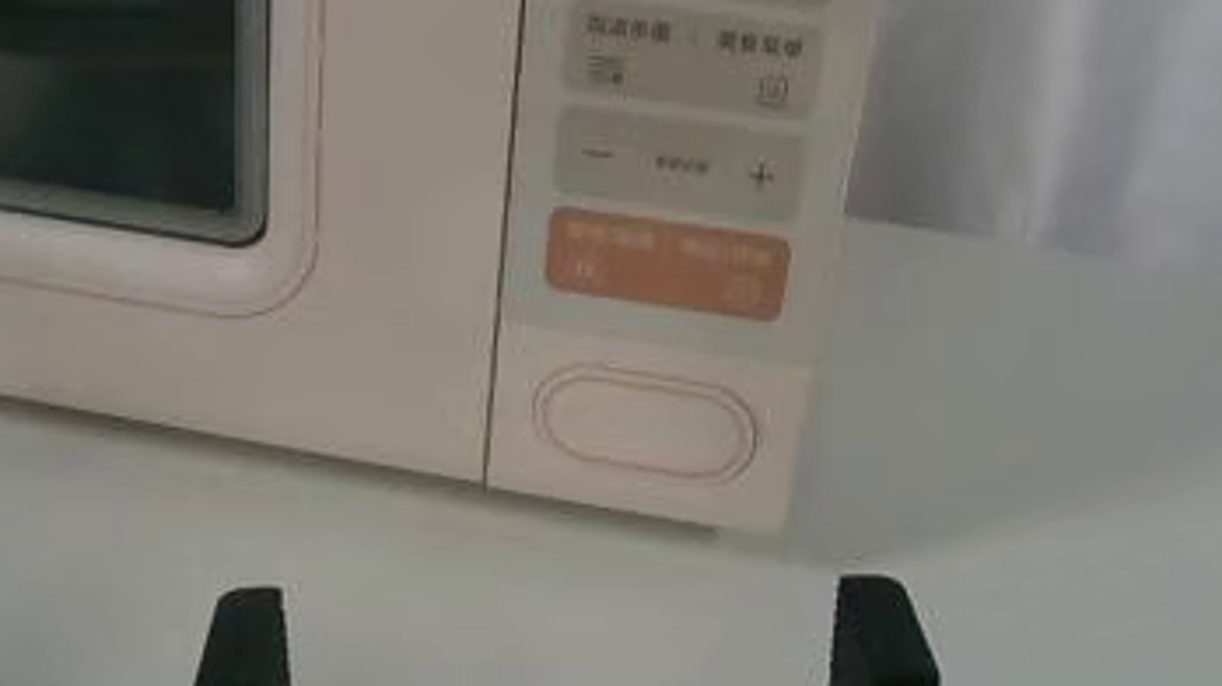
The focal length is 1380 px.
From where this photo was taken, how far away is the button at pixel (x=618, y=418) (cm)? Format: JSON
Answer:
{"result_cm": 36.1}
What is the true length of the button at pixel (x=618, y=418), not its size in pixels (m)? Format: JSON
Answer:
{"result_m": 0.057}
